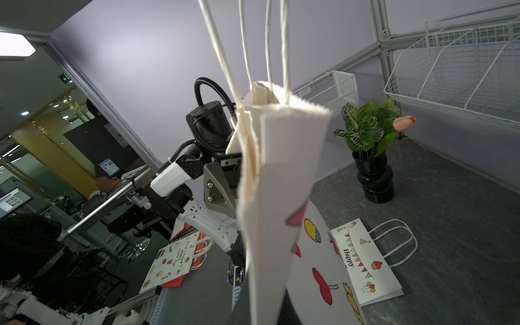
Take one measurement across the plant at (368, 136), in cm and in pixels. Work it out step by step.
True span ≈ 14.9 cm
Endpoints: (364, 105), (371, 158)
Apparent span = sqrt((371 - 364)^2 + (158 - 105)^2) = 53 px
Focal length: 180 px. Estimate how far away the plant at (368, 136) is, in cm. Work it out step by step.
Distance = focal length * true span / apparent span = 180 * 14.9 / 53 = 50.6 cm
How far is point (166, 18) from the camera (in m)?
0.604
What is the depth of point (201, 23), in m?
0.619
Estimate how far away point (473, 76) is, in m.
0.447
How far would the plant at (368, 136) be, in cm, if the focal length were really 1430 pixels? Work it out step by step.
Distance = focal length * true span / apparent span = 1430 * 14.9 / 53 = 402.0 cm
